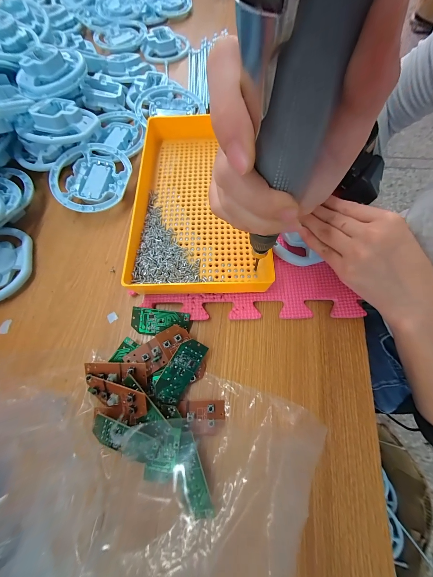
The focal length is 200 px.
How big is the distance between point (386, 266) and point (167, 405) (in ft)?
0.749

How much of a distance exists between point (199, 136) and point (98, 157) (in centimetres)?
14.6

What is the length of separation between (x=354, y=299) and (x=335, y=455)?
148 millimetres

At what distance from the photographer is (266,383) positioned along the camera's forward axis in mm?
200

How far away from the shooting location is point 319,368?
0.205 metres

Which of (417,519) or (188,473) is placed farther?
(417,519)

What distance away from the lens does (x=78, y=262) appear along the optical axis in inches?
10.07

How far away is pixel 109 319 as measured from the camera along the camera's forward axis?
0.227m

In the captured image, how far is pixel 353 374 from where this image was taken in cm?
20.4

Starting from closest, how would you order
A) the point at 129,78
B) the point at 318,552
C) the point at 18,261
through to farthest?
the point at 318,552
the point at 18,261
the point at 129,78

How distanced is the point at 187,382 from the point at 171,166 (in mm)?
277

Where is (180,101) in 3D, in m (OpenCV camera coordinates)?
(-0.058, -0.305, 0.328)

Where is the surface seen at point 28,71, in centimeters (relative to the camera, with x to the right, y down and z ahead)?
(-26.8, -31.1, 28.7)

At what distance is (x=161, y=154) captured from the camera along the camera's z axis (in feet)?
0.939

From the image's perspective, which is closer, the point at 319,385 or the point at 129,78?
the point at 319,385

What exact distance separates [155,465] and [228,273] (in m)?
0.190

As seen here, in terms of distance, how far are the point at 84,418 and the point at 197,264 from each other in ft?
0.606

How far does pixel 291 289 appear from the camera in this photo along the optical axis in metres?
0.225

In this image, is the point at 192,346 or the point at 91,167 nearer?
the point at 192,346

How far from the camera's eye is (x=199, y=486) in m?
0.167

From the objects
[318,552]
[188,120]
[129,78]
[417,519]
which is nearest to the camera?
[318,552]

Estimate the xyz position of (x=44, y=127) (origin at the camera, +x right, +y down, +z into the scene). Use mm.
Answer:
(-225, -212, 264)

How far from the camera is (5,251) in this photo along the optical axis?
0.249 meters
